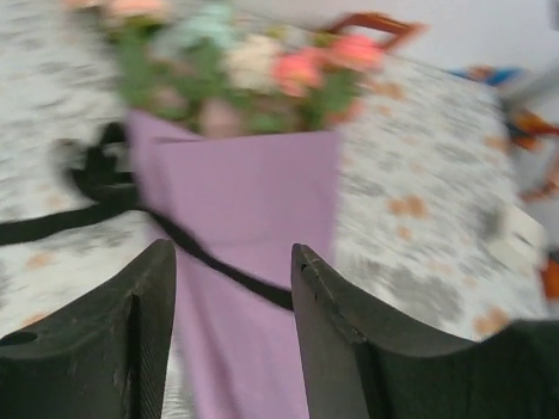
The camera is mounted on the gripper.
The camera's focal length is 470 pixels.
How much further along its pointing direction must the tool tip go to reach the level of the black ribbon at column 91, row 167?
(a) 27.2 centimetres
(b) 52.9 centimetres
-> a
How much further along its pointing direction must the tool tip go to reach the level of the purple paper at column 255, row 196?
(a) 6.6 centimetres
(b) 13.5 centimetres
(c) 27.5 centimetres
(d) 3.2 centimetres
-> c
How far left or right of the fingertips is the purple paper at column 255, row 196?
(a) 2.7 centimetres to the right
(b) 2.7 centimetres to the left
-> a
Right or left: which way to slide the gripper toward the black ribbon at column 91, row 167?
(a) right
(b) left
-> b
